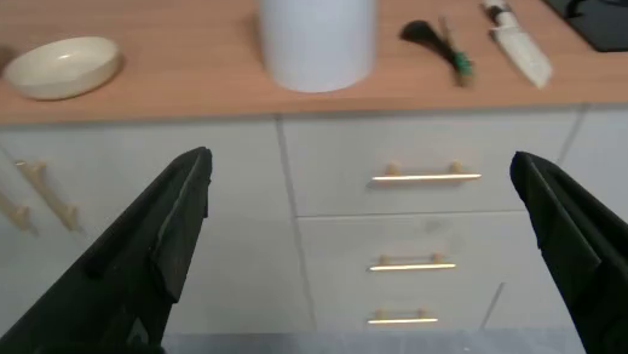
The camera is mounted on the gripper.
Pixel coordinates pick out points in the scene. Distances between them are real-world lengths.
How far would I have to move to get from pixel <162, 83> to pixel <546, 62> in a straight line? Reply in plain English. Around 43.8 centimeters.
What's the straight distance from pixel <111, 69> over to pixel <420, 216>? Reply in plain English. I'd say 44.2 centimeters.
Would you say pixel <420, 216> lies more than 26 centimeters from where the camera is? yep
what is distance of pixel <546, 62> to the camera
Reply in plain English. About 43.5 centimeters from the camera.
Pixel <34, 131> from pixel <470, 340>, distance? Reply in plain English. It's about 89.6 centimeters.
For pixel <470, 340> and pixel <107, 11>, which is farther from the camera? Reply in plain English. The more distant is pixel <470, 340>.
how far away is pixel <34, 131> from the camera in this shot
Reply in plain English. 47.8 centimeters from the camera.
